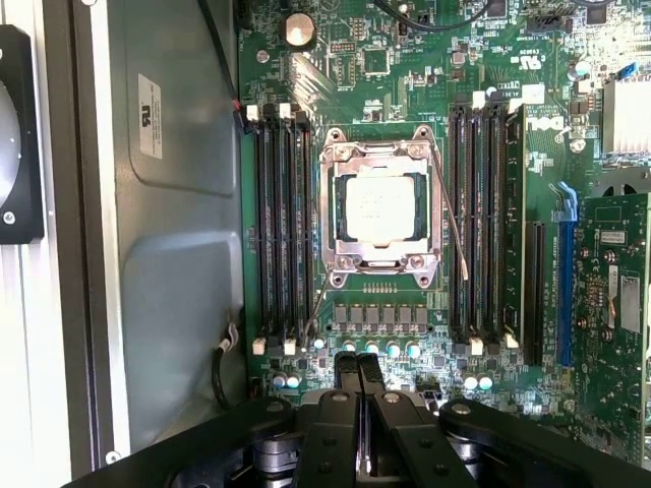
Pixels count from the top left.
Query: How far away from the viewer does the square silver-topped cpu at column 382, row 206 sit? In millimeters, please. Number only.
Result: 252
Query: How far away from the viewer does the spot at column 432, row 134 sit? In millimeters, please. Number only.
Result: 252
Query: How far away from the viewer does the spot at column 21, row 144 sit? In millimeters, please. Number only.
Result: 295
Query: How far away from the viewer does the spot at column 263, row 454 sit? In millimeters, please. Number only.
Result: 93
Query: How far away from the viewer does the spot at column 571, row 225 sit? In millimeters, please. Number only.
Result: 239
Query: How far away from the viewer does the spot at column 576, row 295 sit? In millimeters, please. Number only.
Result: 235
